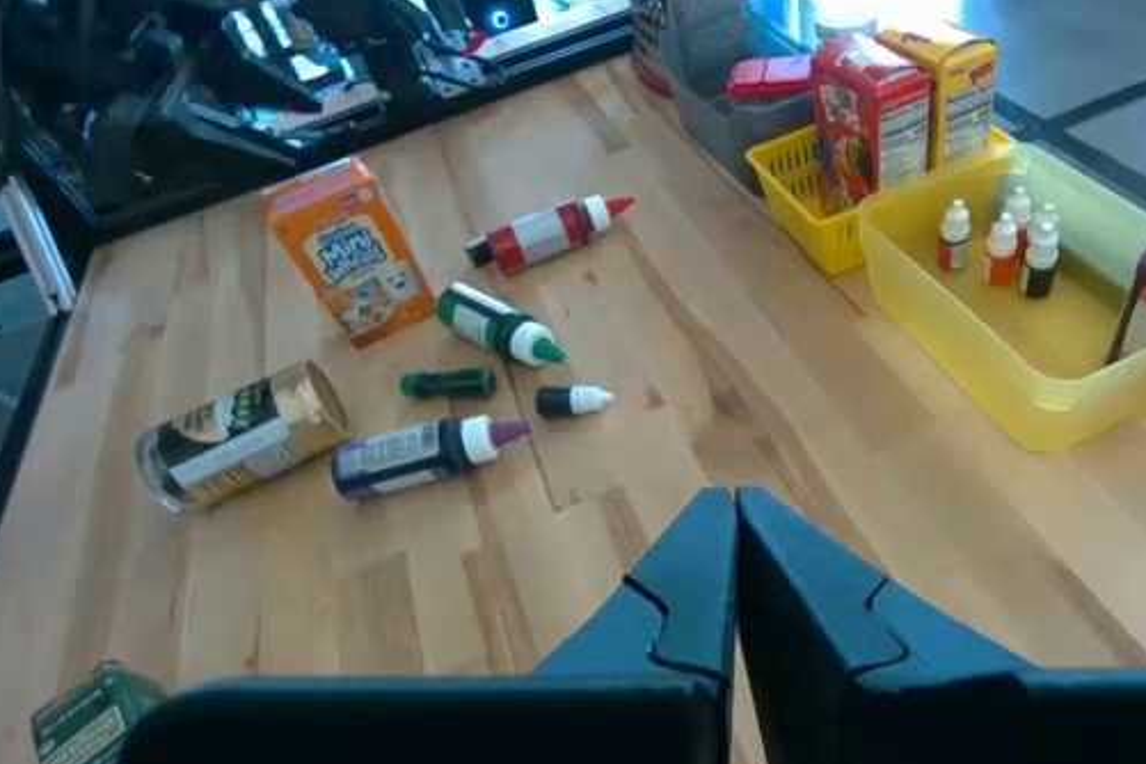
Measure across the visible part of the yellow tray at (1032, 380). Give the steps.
True span ≈ 13.7 cm
Edges: (947, 372), (1123, 199)
Apparent span = √((1123 - 947)² + (372 - 199)²) = 247 px
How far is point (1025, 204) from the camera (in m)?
0.46
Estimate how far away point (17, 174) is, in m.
0.70
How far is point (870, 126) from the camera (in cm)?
45.3
